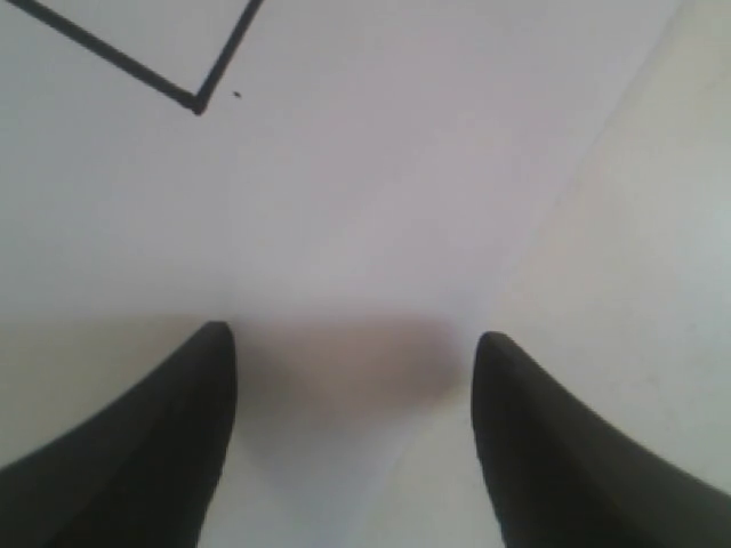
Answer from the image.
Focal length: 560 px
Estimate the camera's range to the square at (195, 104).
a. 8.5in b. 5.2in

b.

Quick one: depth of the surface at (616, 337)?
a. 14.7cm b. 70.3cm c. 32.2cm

a.

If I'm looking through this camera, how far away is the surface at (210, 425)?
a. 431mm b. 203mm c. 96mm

c.

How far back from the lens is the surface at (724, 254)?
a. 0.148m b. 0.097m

a.

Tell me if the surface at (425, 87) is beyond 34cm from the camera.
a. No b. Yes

a.

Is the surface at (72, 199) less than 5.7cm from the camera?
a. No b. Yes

a.

